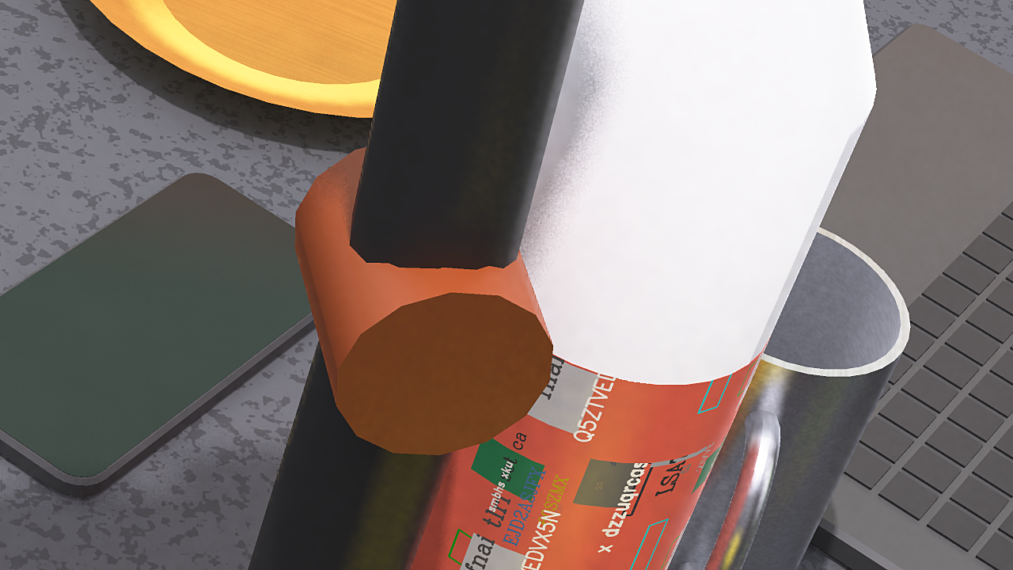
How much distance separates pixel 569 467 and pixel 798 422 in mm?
109

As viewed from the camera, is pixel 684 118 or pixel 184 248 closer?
pixel 684 118

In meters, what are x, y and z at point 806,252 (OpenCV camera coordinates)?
(0.077, -0.008, 0.699)

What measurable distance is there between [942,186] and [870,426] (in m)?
0.163

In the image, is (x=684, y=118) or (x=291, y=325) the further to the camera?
(x=291, y=325)

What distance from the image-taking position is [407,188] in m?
0.611

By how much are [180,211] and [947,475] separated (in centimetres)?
27.7

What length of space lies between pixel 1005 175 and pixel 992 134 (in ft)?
0.090

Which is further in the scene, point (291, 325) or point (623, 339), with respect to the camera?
point (291, 325)

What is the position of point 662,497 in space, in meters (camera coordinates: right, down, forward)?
(0.042, 0.057, 0.728)

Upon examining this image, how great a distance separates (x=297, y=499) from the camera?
67.7 cm

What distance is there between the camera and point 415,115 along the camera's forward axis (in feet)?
1.966

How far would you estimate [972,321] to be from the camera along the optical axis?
3.292 feet

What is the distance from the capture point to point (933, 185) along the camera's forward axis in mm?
1068

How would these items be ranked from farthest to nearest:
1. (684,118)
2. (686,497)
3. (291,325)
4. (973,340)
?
(973,340), (291,325), (686,497), (684,118)

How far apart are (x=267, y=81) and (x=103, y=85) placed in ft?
0.197

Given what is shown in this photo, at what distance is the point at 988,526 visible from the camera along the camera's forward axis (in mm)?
917

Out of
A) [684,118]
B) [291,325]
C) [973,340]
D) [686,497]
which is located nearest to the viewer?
[684,118]

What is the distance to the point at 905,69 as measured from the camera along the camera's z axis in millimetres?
1129

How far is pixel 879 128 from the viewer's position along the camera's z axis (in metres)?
1.089

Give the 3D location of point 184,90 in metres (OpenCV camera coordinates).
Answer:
(-0.118, -0.071, 1.000)

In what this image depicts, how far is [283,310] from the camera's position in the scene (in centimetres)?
90.8

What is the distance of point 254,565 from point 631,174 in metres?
0.146
